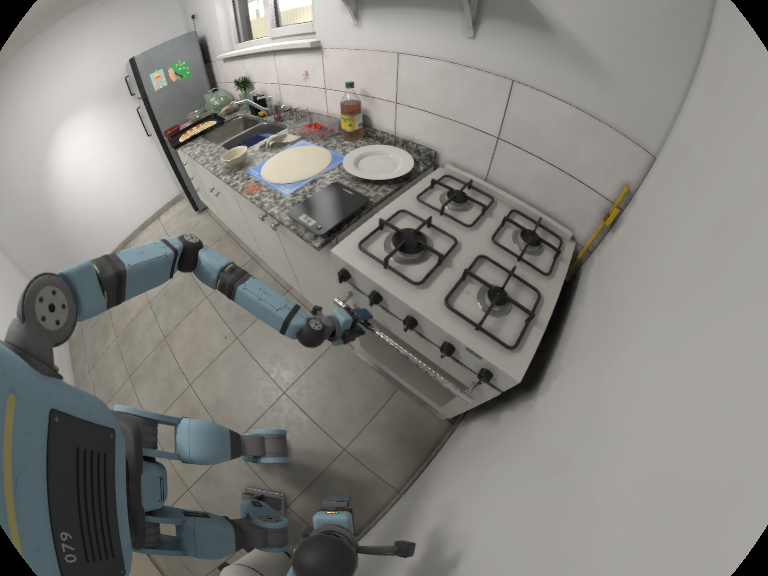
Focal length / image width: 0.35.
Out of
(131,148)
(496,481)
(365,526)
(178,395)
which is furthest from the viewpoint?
(131,148)

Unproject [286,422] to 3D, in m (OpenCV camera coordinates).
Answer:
(-0.518, 0.715, 1.262)

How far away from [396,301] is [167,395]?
167.2 cm

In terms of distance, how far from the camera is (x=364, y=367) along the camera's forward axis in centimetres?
145.0

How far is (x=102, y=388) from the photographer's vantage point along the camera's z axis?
1.19m

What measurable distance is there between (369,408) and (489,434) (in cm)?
76.2

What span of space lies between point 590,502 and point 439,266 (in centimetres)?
62.7

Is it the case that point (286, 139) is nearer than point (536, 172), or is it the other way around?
point (536, 172)

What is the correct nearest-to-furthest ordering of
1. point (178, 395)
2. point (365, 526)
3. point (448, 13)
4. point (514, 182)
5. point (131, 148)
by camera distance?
point (448, 13) → point (514, 182) → point (365, 526) → point (178, 395) → point (131, 148)

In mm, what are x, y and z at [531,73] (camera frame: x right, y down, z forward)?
(424, -617, 527)

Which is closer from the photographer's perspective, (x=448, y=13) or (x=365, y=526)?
(x=448, y=13)

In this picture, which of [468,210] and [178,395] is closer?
[468,210]

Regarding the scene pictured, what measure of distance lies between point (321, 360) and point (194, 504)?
4.007 ft

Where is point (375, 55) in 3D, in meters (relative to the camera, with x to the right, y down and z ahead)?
(-0.033, -0.894, 0.778)

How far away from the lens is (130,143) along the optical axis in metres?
1.50

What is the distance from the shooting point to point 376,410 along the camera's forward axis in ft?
4.33

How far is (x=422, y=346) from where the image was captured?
0.75 meters

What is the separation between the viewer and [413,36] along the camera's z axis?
644 mm

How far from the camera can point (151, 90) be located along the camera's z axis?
43.47 inches

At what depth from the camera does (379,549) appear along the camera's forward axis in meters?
0.25

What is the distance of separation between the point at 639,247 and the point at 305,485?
1.60 meters

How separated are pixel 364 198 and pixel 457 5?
0.72 m

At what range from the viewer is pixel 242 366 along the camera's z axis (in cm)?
141.9
